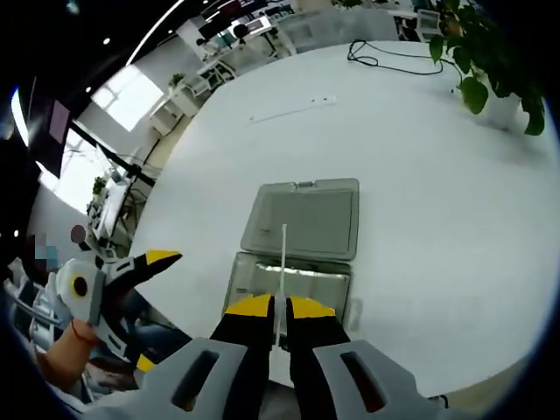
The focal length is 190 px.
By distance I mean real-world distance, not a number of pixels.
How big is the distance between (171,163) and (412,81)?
906mm

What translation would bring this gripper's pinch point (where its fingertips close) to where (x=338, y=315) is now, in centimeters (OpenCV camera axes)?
(6.9, 6.7, 7.7)

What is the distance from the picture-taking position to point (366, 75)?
0.387 meters

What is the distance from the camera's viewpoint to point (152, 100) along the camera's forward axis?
134.28 inches

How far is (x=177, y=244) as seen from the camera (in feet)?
1.347

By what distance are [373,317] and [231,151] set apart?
0.480m

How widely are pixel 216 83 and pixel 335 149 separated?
11.460 ft

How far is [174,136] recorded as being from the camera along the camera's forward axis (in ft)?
10.600

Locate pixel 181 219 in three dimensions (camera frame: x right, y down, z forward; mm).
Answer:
(-264, 13, 444)

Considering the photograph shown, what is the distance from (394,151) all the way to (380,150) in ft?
0.085

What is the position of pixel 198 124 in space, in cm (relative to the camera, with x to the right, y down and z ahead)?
(-38.4, -41.6, 72.8)

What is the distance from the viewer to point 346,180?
0.812 ft

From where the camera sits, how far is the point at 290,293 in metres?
0.245

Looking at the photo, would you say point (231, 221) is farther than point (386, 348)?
Yes

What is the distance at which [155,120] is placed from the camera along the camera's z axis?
3.240 meters

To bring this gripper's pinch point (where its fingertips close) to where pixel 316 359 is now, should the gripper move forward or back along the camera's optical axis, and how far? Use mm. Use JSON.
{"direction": "back", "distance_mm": 73}

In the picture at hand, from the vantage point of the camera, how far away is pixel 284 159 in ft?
1.192

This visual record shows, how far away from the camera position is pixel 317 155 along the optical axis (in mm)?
331

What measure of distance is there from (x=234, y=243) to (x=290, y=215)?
126 mm

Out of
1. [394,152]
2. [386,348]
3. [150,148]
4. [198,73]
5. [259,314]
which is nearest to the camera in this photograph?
[259,314]

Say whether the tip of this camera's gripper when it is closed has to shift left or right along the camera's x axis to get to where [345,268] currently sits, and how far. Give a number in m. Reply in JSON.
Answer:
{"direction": "right", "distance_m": 0.067}

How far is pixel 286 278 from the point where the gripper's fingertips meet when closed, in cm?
13.5

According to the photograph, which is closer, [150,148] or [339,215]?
[339,215]

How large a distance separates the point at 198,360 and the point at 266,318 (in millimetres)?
43

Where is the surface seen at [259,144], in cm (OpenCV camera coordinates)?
(-5.2, -16.8, 42.5)

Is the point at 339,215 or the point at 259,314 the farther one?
the point at 339,215

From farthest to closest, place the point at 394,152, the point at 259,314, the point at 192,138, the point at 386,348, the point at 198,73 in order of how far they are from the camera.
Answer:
1. the point at 198,73
2. the point at 192,138
3. the point at 394,152
4. the point at 386,348
5. the point at 259,314
